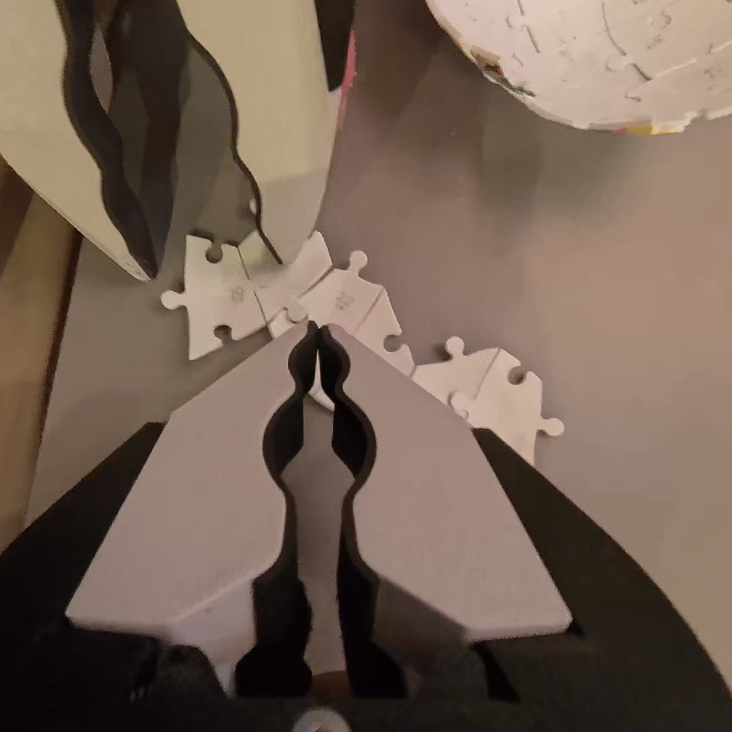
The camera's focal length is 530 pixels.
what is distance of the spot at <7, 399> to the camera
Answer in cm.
17.1 centimeters
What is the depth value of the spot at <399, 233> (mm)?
175 millimeters
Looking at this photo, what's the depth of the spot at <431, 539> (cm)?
7.5 centimeters
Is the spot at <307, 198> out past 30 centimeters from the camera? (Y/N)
N
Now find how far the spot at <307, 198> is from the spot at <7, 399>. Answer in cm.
12.5 centimeters
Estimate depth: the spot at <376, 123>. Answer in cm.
17.9 centimeters
